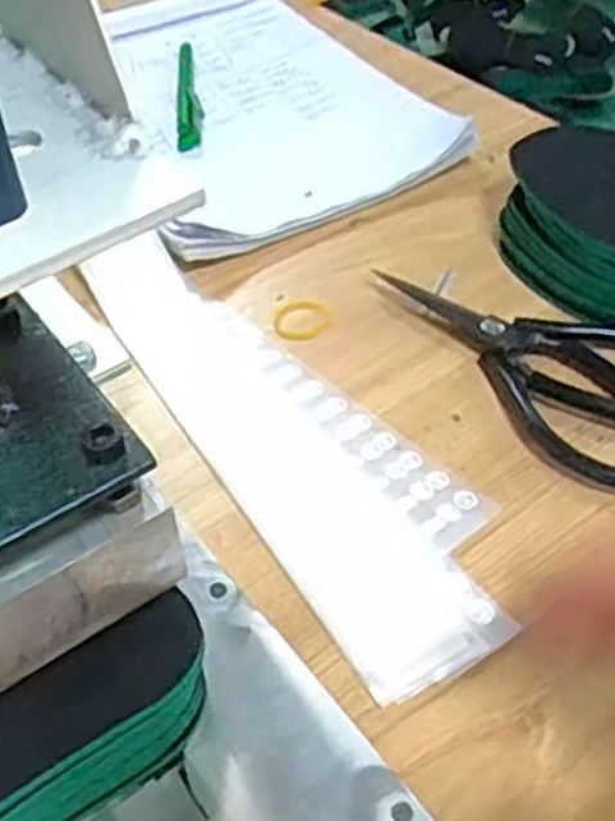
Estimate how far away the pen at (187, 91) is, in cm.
64.2
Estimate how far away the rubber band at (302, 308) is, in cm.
49.2
